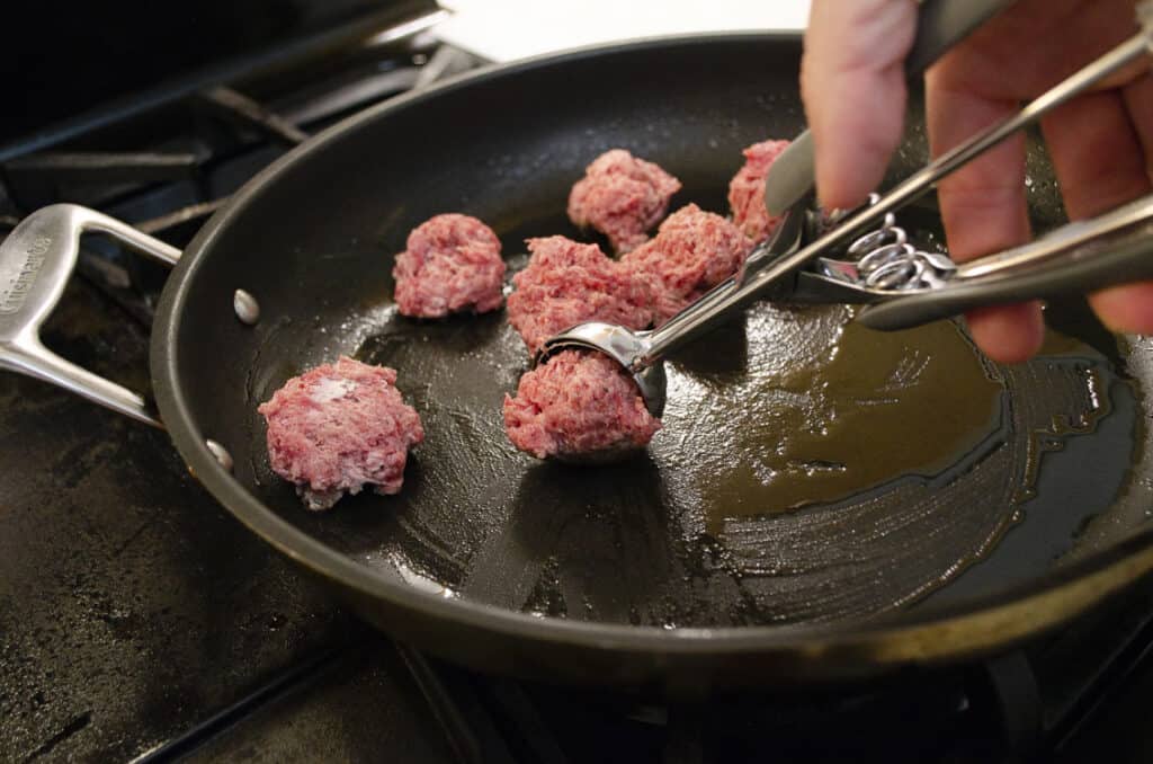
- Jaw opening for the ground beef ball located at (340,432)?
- Just about 0.044 m.
